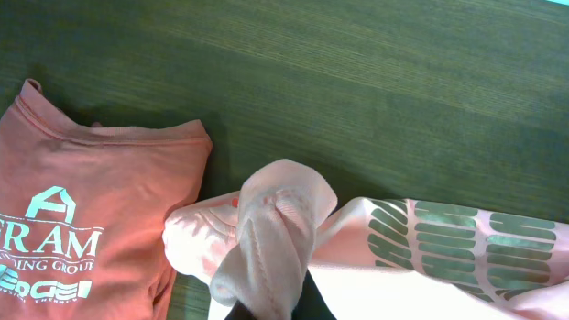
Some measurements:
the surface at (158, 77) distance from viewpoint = 0.318 m.
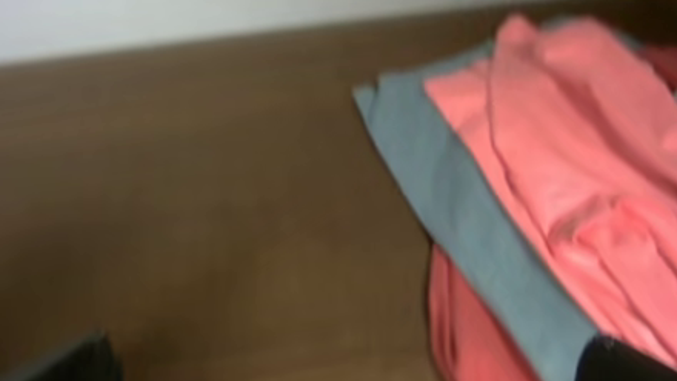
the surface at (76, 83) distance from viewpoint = 0.532 m.
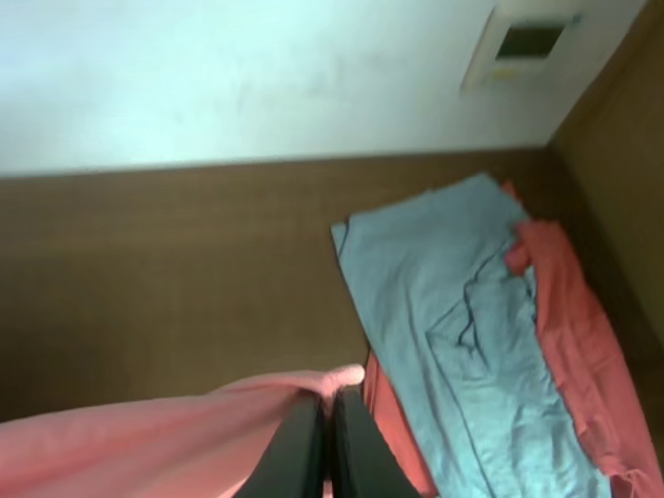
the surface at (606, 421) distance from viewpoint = 0.511 m.
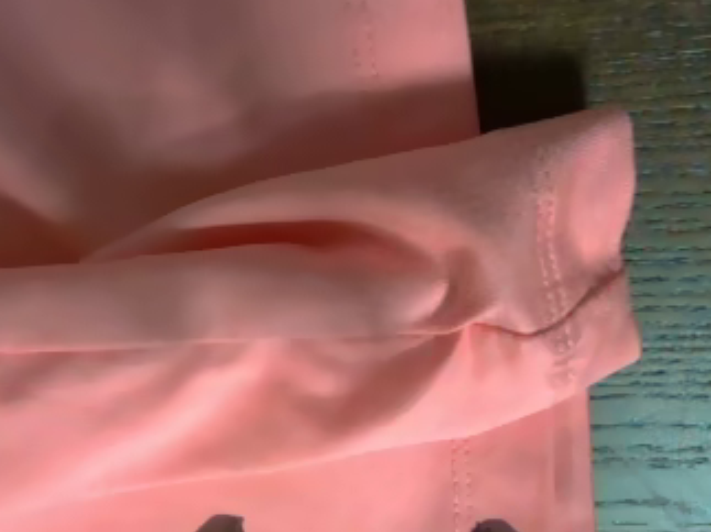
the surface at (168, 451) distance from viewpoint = 0.135 m.
